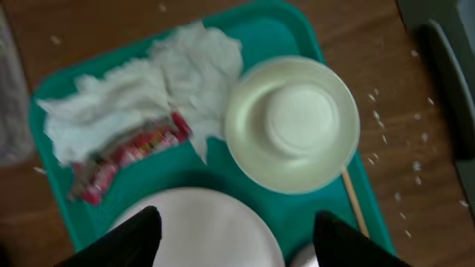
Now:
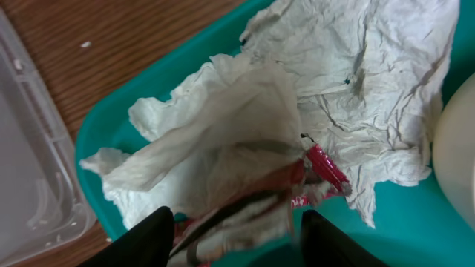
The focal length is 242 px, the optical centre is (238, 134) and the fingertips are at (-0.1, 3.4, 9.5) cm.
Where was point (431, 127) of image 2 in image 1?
[225, 111]
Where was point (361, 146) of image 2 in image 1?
[201, 116]
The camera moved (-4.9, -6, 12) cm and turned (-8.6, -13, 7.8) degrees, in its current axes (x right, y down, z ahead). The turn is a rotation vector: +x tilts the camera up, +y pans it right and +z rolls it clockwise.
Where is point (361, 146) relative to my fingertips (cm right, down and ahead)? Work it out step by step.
In image 1: (201, 116)
Lens distortion: small
Corrected for the turn = (201, 116) rotated by (8.6, 13, -7.8) degrees = (251, 81)
Shift in x = 251 - 361 = -110 px
Pixels from centre = 251 - 238 = 13 px
Depth = (focal length · move right - pixels from centre · move ahead) / shift = (242 · (-4.9) - 13 · 12) / (-110) = (-1185.8 - 156) / (-110) = -1341.8 / (-110) = 12.2 cm
Right of the camera = (x - centre x) · depth / focal length = (361 - 238) · 12.2 / 242 = 6.2 cm
Down from the camera = (y - centre y) · depth / focal length = (146 - 134) · 12.2 / 242 = 0.6 cm
From the fingertips = (right, down, depth) - fingertips = (6.2, 0.6, 12.2) - (-0.1, 3.4, 9.5) = (6.3, -2.8, 2.7) cm
Between the fingers? no
